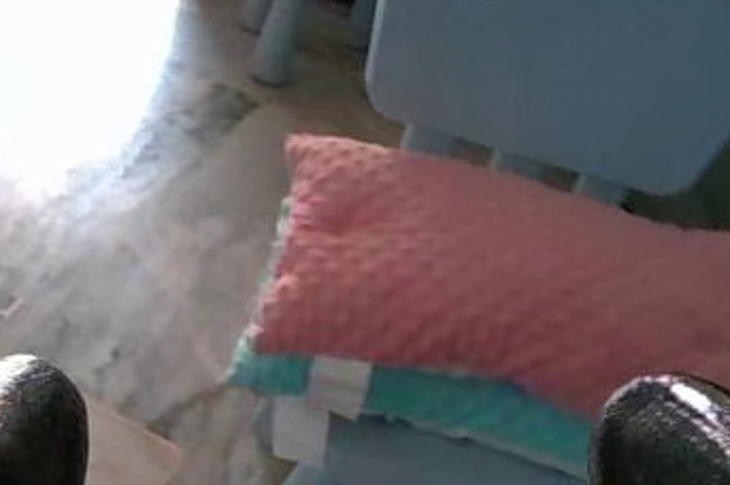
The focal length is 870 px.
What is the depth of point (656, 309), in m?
0.720
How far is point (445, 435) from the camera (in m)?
0.784
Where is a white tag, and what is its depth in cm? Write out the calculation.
Pixel: (339, 381)
Opposite edges: (310, 381), (364, 391)
Size in the image = √((364 - 310)² + (391 - 381)²) = 55 px
True size ≈ 4.6 cm
Depth = focal length × true size / size in the image = 870 × 4.6 / 55 = 72.8 cm
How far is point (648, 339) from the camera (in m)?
0.706
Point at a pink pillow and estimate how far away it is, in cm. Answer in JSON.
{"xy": [420, 260], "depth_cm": 70.6}
